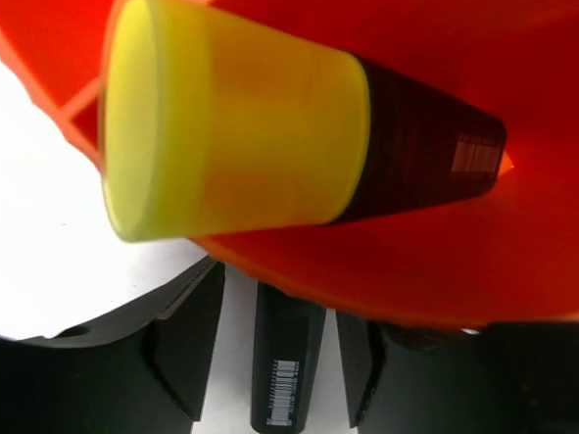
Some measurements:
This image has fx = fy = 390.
<question>What depth would a depth sensor at the camera report for point <126, 388>?</question>
<answer>65 millimeters</answer>
<question>Between point <79, 128> and point <169, 292>, which is nearer the lens?</question>
<answer>point <79, 128></answer>
<question>For point <541, 228> and point <1, 82>, which is farther from the camera?</question>
<answer>point <1, 82></answer>
<question>Point <435, 243> further away than point <261, 408>? Return a boolean.</question>
<answer>false</answer>
<question>How long would a straight line from point <169, 292> to point <126, 388> be?</question>
<answer>38 millimeters</answer>
